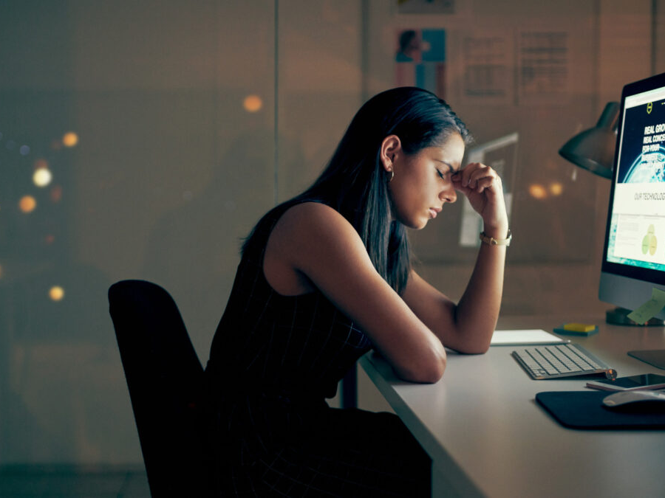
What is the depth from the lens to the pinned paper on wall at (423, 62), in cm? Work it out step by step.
Edge pixels: (438, 28), (439, 97)
True size parallel to the image plane ≈ 24.7 cm
Size in pixels = √((439 - 438)² + (97 - 28)²) = 69 px
Focal length ≈ 640 px
Depth = focal length · true size / size in pixels = 640 · 24.7 / 69 = 229.1 cm
